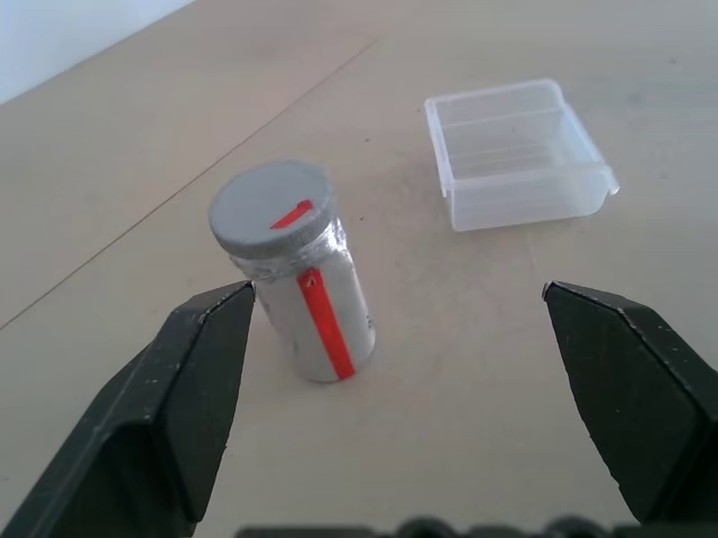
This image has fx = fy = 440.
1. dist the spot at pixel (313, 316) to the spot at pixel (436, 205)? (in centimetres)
about 13.9 centimetres
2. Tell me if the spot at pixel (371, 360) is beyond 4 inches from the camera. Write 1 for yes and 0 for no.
1
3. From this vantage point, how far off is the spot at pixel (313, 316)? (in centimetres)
about 19.2 centimetres
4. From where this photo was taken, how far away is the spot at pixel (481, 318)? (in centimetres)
about 23.5 centimetres
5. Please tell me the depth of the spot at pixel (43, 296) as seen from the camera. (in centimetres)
about 31.3 centimetres
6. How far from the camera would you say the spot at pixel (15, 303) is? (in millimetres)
about 312 millimetres
